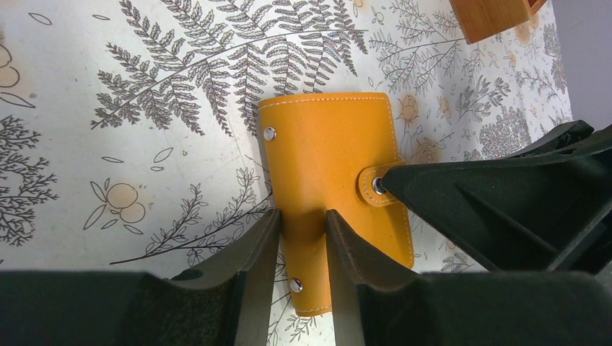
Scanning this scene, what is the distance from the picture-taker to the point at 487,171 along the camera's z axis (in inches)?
5.88

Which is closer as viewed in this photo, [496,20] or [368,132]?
[368,132]

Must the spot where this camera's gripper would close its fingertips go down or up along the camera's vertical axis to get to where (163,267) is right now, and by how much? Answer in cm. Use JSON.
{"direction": "down", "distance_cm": 1.8}

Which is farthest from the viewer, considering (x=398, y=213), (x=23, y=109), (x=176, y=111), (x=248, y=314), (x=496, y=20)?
(x=496, y=20)

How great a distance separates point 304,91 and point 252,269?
113 millimetres

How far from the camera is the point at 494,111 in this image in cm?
28.9

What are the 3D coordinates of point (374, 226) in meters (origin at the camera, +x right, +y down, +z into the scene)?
(0.036, 0.027, 0.166)

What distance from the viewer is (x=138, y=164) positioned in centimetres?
12.1

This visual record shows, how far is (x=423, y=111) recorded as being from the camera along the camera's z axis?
22.7 centimetres

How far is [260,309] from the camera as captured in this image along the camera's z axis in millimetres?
94

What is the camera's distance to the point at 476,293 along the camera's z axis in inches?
1.27

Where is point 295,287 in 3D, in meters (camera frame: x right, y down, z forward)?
(-0.006, 0.054, 0.149)

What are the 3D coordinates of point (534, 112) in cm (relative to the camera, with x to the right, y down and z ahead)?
(25.2, -7.1, 34.1)

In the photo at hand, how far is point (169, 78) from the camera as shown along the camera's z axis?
130mm

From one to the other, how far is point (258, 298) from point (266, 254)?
0.064 feet

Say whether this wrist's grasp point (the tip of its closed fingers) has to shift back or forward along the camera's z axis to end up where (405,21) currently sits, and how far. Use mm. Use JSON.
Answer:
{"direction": "forward", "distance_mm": 73}

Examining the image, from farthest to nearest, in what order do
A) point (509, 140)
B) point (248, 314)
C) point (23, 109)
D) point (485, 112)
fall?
point (509, 140) → point (485, 112) → point (23, 109) → point (248, 314)

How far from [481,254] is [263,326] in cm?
10.8

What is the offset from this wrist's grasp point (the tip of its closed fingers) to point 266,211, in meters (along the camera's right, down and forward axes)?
(-0.018, -0.002, 0.002)

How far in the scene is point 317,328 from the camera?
0.163 meters

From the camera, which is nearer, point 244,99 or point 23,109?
point 23,109

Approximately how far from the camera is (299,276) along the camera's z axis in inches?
5.84

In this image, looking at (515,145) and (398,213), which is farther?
(515,145)

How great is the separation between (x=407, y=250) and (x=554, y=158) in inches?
3.37

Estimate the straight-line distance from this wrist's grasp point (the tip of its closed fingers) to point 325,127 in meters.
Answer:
0.045

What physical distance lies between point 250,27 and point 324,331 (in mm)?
162

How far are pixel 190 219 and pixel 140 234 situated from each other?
0.019 metres
